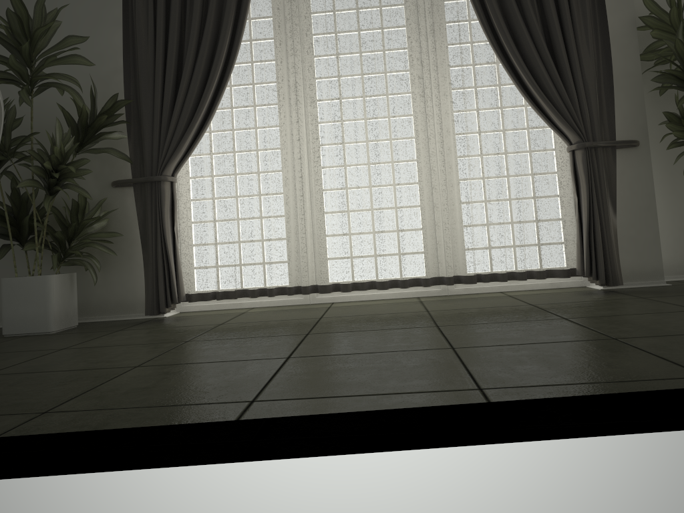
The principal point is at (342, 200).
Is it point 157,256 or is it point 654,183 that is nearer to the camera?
point 157,256

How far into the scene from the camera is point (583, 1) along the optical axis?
3.84 metres

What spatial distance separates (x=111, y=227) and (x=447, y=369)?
309 cm

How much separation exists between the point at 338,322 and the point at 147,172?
1.73m

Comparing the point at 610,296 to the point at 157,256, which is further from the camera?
the point at 157,256

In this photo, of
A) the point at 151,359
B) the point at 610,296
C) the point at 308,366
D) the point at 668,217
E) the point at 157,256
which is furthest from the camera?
the point at 668,217

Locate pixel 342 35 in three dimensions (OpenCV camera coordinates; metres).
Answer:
(0.00, -1.17, 4.15)

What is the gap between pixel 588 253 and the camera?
3613mm

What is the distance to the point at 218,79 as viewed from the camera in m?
3.95

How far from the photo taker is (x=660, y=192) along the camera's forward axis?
4.24m

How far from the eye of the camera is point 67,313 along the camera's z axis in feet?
12.3

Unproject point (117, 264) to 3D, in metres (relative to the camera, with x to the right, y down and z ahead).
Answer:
(-1.58, 0.45, 4.16)

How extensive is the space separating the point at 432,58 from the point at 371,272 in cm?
152

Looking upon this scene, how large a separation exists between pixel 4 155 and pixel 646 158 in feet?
13.5

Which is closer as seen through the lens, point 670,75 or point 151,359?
point 151,359

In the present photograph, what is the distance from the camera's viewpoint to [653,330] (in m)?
2.25

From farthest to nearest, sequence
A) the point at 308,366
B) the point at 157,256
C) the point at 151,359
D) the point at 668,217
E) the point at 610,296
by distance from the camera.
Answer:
1. the point at 668,217
2. the point at 157,256
3. the point at 610,296
4. the point at 151,359
5. the point at 308,366

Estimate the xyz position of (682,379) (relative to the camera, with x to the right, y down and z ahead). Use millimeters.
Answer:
(878, 462, 1521)

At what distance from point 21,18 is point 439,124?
2643 millimetres

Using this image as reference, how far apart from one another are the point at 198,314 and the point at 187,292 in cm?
18

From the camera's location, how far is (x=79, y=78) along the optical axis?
428cm

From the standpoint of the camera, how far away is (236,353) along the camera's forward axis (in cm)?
239

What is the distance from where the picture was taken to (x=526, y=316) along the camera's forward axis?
2.87m
